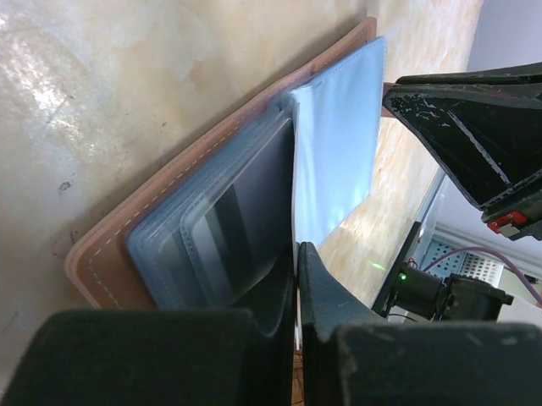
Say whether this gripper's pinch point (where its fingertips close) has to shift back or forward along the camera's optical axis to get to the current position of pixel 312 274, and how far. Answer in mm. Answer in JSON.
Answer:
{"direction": "back", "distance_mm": 43}

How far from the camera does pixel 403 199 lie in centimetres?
41.4

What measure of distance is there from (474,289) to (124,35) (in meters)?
0.490

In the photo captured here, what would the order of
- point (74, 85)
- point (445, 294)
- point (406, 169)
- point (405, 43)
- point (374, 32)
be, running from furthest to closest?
1. point (445, 294)
2. point (406, 169)
3. point (405, 43)
4. point (374, 32)
5. point (74, 85)

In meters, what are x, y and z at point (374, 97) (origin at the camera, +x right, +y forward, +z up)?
(0.051, 0.176, 0.052)

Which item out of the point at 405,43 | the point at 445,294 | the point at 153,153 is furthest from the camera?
the point at 445,294

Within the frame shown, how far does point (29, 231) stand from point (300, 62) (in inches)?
4.02

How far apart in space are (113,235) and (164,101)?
34 millimetres

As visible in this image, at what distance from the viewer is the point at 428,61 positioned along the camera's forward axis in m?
0.298

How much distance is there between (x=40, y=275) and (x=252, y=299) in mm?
46

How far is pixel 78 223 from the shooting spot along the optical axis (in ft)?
0.274

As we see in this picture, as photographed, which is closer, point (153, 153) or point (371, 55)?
point (153, 153)

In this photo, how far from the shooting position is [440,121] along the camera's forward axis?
0.601 feet

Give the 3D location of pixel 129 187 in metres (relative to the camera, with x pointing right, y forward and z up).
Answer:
(-0.034, 0.091, 0.004)

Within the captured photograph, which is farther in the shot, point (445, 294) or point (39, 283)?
point (445, 294)

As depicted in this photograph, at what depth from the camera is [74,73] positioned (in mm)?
72

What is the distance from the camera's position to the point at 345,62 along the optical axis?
14.5 centimetres

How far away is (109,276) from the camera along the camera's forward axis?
89 millimetres

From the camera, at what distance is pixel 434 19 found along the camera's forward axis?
27.0 centimetres

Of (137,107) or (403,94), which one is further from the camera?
(403,94)

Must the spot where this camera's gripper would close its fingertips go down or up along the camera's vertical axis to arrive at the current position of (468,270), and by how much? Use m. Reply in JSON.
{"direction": "down", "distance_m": 0.133}

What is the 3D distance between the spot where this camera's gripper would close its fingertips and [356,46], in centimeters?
9.4

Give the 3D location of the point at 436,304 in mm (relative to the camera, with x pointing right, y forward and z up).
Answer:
(220, 468, -136)

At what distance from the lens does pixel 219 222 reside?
4.15 inches

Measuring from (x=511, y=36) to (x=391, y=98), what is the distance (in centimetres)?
42.6

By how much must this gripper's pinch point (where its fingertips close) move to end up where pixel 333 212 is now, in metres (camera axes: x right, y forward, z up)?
(0.020, 0.038, 0.014)

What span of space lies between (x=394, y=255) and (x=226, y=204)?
435 mm
